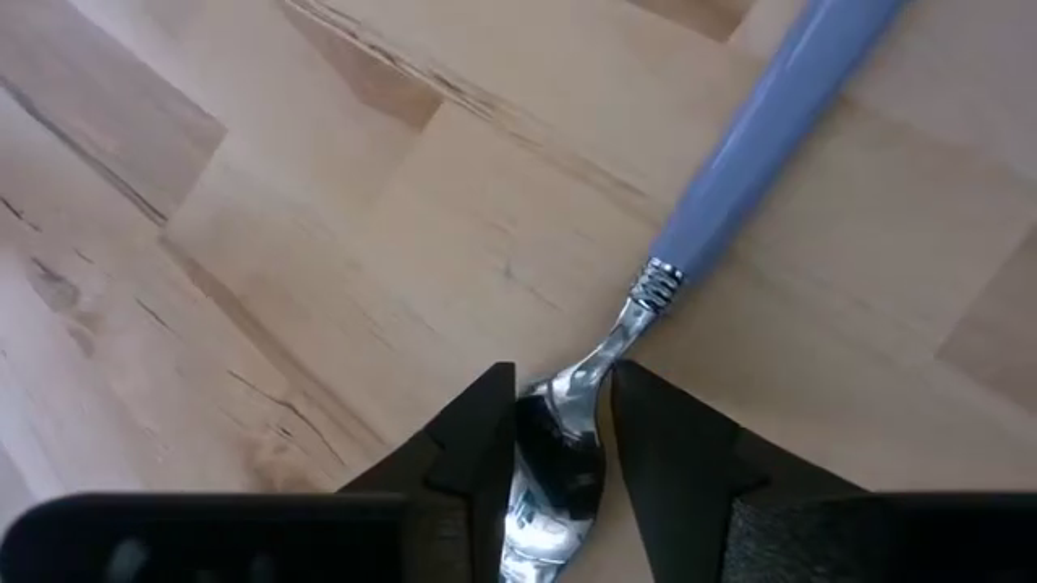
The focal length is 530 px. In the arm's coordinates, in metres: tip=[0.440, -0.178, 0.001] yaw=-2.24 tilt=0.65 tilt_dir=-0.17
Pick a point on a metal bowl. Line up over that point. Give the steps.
Metal bowl: pixel (548, 470)
Spot straight below the gripper: (570, 387)
Gap right in the image: about -0.003 m
Gap up in the image: about -0.015 m
Image right, in the arm's axes = (cos(yaw), sin(yaw)) = (cos(-2.24), sin(-2.24)) = (-0.620, -0.784)
Image up, in the arm's axes = (-sin(yaw), cos(yaw)) = (0.784, -0.620)
Move = gap right * image right + gap up * image up = -0.003 * (-0.620, -0.784) + (-0.015) * (0.784, -0.620) = (-0.010, 0.012) m
Goal = tip + move = (0.440, -0.178) + (-0.010, 0.012) = (0.430, -0.166) m
Distance to move = sqrt((-0.010)^2 + 0.012^2) = 0.016 m
Lined up before moving (within 0.02 m)? 0.016 < 0.02, so yes
